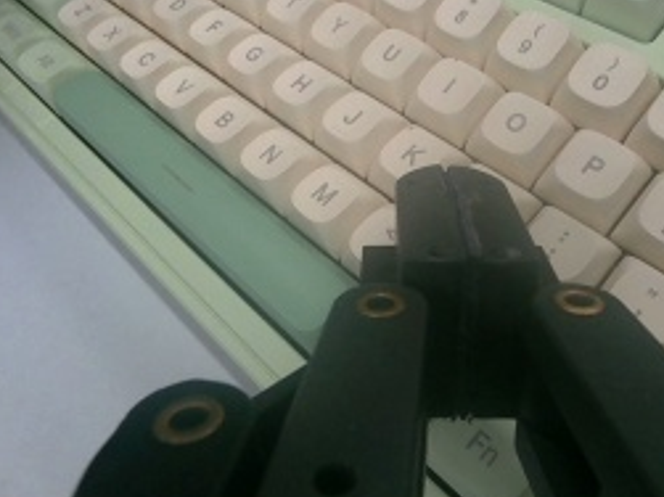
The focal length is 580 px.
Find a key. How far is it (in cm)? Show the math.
Pixel: (374, 48)
Opposite edges: (374, 93), (411, 38)
Size in the image = √((411 - 374)² + (93 - 38)²) = 66 px
Physical size ≈ 1.6 cm
Distance from the camera = focal length × physical size / size in the image = 580 × 1.6 / 66 = 14.1 cm
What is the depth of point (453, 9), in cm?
13.8
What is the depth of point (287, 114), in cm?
14.2
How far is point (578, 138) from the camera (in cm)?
11.8
